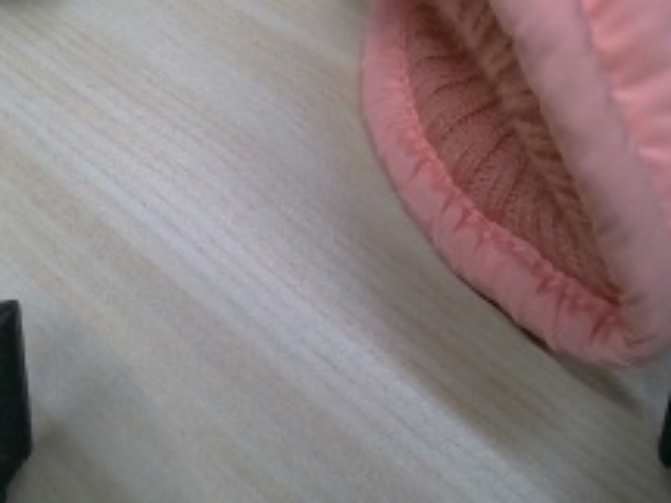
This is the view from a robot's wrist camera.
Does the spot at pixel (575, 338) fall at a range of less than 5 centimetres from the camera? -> No
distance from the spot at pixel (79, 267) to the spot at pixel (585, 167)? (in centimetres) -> I get 7.7 centimetres.
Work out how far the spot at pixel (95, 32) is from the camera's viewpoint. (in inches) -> Estimated at 5.3 inches.
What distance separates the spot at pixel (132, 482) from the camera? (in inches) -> That's 3.7 inches.
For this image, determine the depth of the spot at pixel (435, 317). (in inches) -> The depth is 4.3 inches.
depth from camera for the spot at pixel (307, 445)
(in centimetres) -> I'd say 9.8 centimetres.
